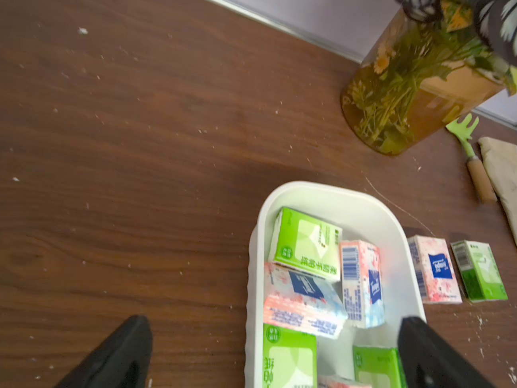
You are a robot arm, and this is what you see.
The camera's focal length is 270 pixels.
How far does the storage box at <328, 189> sit to either side of the jaws? (in centimeters) Count right as positive.
5
How far ahead of the fingertips is the storage box at <328, 189>, measured along the gripper's pointing direction? (in centimeters)
17
